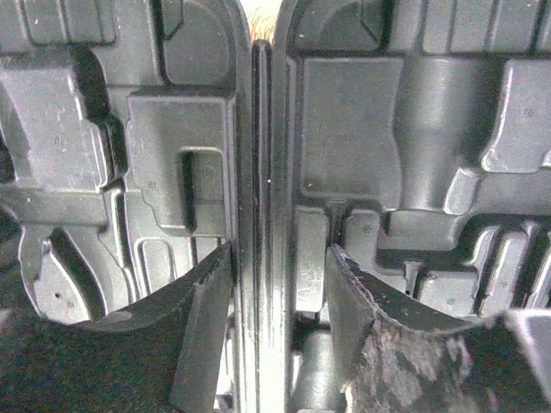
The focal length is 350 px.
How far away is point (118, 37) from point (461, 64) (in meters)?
0.128

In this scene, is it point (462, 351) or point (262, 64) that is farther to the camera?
point (262, 64)

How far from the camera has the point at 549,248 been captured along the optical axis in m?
0.139

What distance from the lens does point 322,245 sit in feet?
0.487

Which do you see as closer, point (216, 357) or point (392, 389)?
point (392, 389)

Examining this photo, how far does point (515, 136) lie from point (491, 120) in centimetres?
1.1

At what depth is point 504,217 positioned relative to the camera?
144 mm

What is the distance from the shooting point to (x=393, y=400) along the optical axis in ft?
0.214

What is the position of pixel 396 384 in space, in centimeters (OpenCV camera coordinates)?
(2.1, 3.1, 6.0)

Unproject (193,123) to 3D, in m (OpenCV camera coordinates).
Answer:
(-0.031, -0.031, 0.132)

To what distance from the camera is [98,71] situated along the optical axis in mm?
137

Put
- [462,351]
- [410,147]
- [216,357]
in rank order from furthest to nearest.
[410,147], [216,357], [462,351]

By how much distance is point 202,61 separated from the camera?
13.2cm

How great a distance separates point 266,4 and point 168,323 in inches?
4.33

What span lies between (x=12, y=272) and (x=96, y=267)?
4.3cm

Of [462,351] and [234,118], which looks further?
[234,118]

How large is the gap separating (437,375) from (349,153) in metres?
0.099

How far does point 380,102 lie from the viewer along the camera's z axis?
131 mm

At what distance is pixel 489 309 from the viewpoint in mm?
154

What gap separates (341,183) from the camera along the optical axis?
0.465 ft

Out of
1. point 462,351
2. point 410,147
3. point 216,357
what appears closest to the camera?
point 462,351

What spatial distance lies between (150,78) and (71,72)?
28 mm

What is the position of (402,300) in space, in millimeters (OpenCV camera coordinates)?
(32, 23, 86)
